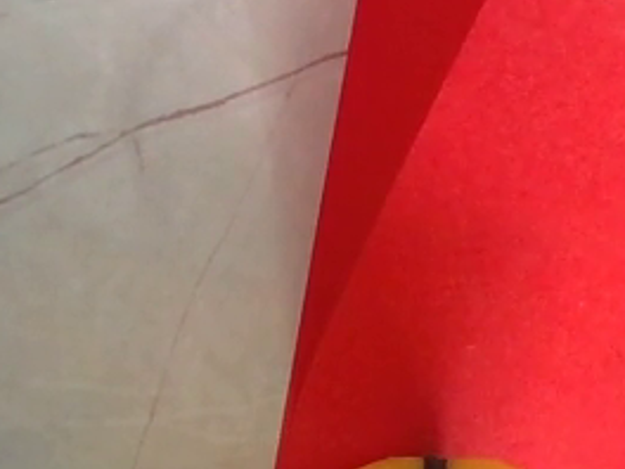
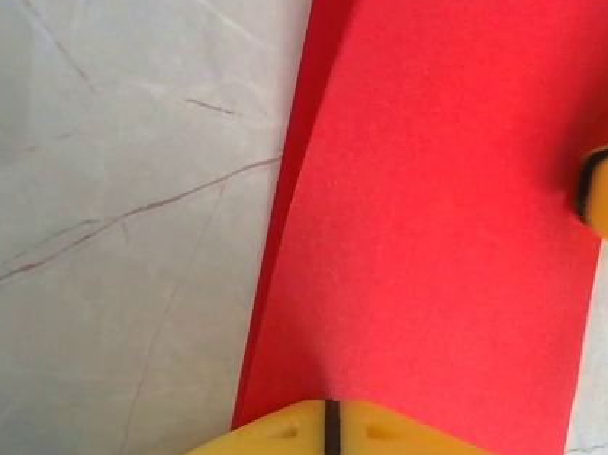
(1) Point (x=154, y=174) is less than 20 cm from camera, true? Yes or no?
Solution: Yes
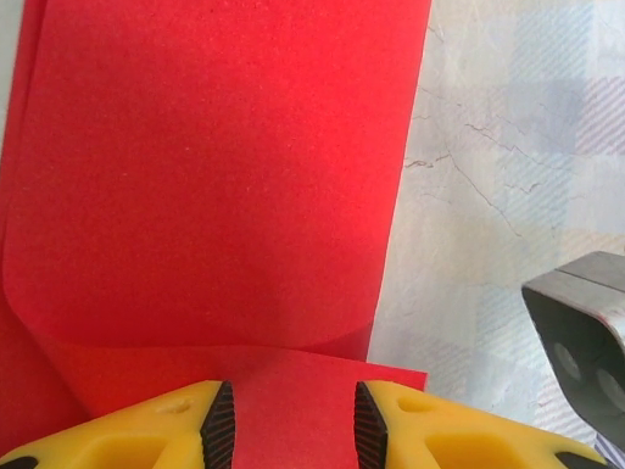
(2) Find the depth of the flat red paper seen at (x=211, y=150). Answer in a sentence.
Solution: Seen from the camera, the flat red paper seen at (x=211, y=150) lies at a depth of 8.7 cm.
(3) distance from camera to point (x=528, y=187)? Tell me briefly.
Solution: From the lens, point (x=528, y=187) is about 23.1 cm away.
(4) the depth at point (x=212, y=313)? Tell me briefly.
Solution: Point (x=212, y=313) lies at roughly 9.3 cm from the camera.
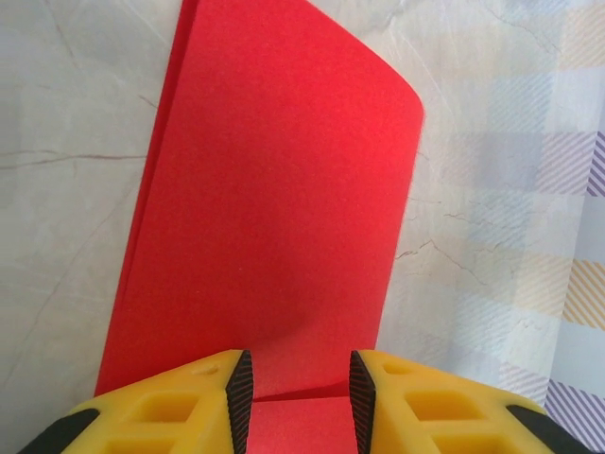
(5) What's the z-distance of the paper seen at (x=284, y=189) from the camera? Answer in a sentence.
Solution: The depth at the paper seen at (x=284, y=189) is 9.6 cm.
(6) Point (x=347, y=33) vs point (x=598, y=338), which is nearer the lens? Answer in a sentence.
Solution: Point (x=347, y=33) and point (x=598, y=338) differ in depth, and the closer of them is point (x=347, y=33).
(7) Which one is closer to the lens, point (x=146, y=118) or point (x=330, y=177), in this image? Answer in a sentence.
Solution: Of the two, point (x=146, y=118) and point (x=330, y=177), the one nearest the camera is point (x=146, y=118).
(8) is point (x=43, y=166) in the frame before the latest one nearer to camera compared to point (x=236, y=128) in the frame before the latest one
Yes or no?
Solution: Yes
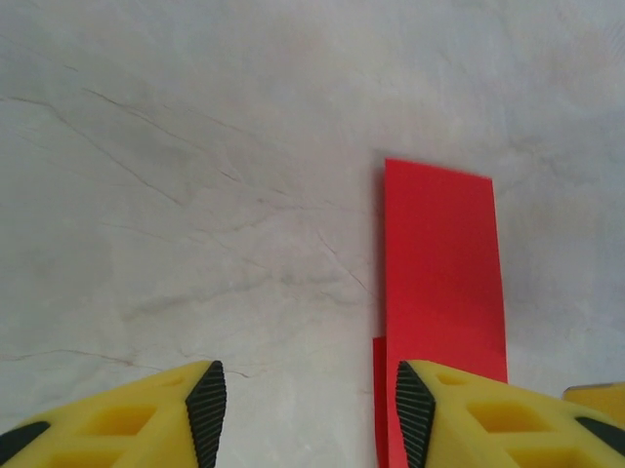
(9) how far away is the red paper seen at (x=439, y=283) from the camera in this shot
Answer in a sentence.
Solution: In camera coordinates, the red paper seen at (x=439, y=283) has a depth of 23.5 cm.
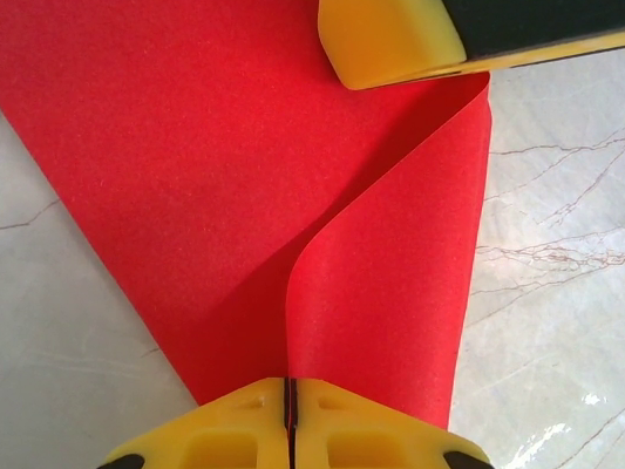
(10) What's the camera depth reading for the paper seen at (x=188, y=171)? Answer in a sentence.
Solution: The range from the camera to the paper seen at (x=188, y=171) is 8.6 cm.
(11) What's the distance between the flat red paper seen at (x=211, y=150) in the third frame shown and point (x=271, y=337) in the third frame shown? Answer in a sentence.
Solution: Taking depth into account, the flat red paper seen at (x=211, y=150) in the third frame shown and point (x=271, y=337) in the third frame shown are 4.4 cm apart.
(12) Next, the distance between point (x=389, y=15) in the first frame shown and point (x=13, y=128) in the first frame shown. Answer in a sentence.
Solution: Point (x=389, y=15) in the first frame shown and point (x=13, y=128) in the first frame shown sit about 3.2 cm from each other.
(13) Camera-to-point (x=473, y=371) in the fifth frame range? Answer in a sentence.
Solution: The depth at point (x=473, y=371) in the fifth frame is 24.4 cm.
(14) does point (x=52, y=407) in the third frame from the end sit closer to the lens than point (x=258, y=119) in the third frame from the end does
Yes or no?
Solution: Yes
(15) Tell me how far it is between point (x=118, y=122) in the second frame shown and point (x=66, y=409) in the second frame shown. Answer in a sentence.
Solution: In the real scene, point (x=118, y=122) in the second frame shown and point (x=66, y=409) in the second frame shown are separated by 3.5 cm, point to point.
